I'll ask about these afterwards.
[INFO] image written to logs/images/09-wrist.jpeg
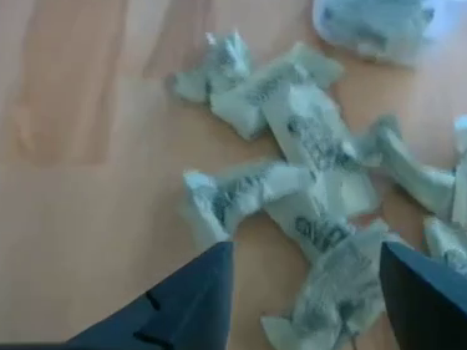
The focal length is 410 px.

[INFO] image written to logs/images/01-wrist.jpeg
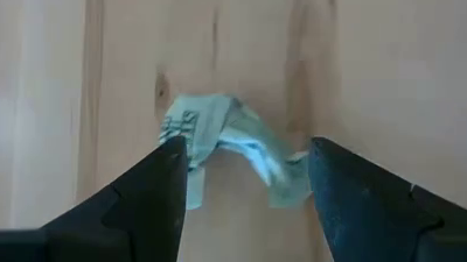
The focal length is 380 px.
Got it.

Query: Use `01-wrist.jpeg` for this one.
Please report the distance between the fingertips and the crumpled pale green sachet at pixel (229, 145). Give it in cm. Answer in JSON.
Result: {"estimate_cm": 5.6}
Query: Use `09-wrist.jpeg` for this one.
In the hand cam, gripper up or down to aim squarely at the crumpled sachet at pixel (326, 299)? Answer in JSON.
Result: {"estimate": "down"}
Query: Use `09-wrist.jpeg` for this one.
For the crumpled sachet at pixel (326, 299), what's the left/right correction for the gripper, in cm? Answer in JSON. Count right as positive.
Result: {"right_cm": 0.6}
